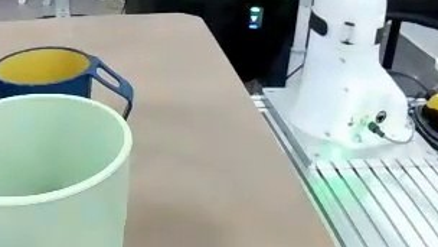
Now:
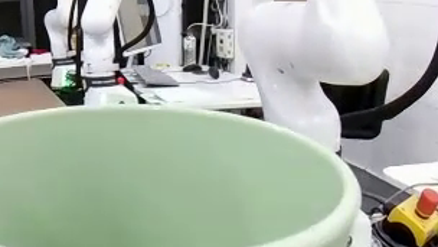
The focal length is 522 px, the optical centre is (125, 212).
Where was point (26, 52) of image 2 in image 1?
out of view
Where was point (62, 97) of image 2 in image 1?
out of view
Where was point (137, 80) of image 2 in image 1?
out of view
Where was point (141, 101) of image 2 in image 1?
out of view
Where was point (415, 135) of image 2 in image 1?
out of view
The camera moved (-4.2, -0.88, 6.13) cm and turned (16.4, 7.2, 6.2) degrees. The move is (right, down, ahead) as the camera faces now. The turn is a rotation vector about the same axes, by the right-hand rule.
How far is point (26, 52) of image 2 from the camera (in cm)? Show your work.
In image 1: out of view, so can't triangulate
Depth by eye ~ 372.0 cm
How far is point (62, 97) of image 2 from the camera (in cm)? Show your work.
In image 1: out of view, so can't triangulate
Depth by eye ~ 221.1 cm
